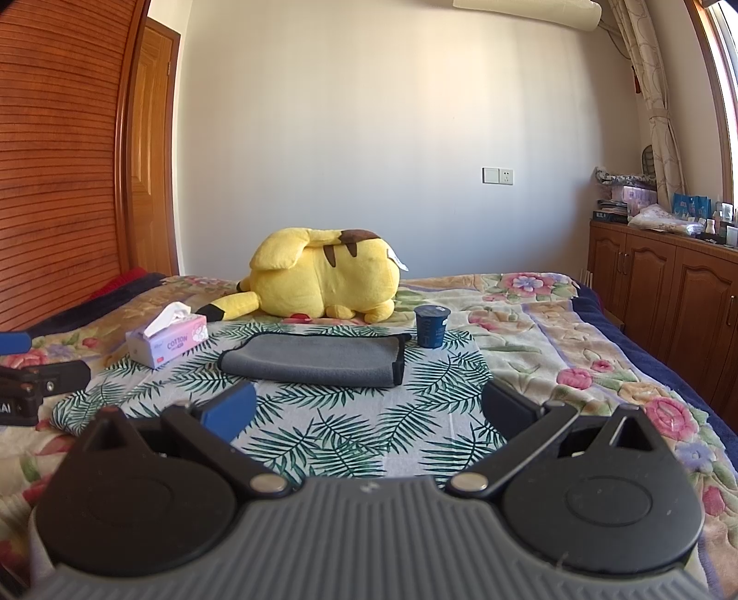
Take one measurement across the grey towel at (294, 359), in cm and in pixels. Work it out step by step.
Physical size ≈ 29.6 cm
Endpoints: (219, 359), (403, 360)
Apparent size = sqrt((403 - 219)^2 + (360 - 359)^2) = 184 px
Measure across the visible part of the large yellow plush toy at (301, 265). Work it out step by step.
Physical size ≈ 21.1 cm
Endpoints: (301, 313), (302, 228)
Apparent size = sqrt((302 - 301)^2 + (313 - 228)^2) = 85 px
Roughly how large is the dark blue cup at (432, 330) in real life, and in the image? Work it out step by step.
Physical size ≈ 7.9 cm
Endpoints: (432, 305), (432, 348)
Apparent size = 348 - 305 = 43 px
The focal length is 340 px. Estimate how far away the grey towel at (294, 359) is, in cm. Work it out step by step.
Distance = focal length * physical size / apparent size = 340 * 29.6 / 184 = 54.7 cm
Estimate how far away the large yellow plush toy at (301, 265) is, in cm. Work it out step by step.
Distance = focal length * physical size / apparent size = 340 * 21.1 / 85 = 84.4 cm
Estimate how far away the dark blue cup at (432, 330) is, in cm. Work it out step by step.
Distance = focal length * physical size / apparent size = 340 * 7.9 / 43 = 62.5 cm
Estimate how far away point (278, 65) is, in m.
1.547
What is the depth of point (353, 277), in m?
0.802
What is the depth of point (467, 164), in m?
1.621
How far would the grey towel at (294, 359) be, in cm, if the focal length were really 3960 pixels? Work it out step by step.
Distance = focal length * physical size / apparent size = 3960 * 29.6 / 184 = 637.0 cm
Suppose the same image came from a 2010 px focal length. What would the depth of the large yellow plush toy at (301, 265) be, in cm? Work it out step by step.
Distance = focal length * physical size / apparent size = 2010 * 21.1 / 85 = 499.0 cm
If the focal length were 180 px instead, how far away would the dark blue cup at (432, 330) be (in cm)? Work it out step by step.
Distance = focal length * physical size / apparent size = 180 * 7.9 / 43 = 33.1 cm
